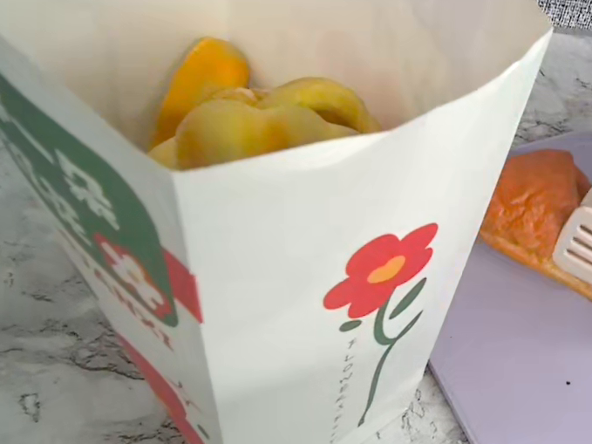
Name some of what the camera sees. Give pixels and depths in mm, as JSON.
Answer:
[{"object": "darker reddish-brown croissant", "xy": [529, 216], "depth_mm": 334}, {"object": "white paper bag", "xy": [289, 283], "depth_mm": 167}]

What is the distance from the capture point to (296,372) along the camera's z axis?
0.687 feet

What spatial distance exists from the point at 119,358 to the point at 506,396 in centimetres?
22.9

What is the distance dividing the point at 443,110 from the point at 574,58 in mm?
530

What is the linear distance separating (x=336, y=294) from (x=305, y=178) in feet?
0.183

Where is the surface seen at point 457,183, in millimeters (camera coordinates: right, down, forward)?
(47, -11, 175)

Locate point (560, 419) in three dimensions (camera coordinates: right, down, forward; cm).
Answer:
(16.9, 12.4, 35.6)

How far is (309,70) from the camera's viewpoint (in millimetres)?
326

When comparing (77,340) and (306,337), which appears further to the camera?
(77,340)

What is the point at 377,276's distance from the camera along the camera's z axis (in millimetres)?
188

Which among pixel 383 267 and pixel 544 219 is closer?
pixel 383 267

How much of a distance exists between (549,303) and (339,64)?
231mm

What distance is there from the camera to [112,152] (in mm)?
133

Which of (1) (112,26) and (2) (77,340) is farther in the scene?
(2) (77,340)

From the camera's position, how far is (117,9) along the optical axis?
343 mm

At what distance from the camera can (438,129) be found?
148 millimetres

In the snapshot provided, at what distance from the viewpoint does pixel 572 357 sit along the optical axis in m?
0.380

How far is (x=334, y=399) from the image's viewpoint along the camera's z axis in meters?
0.253
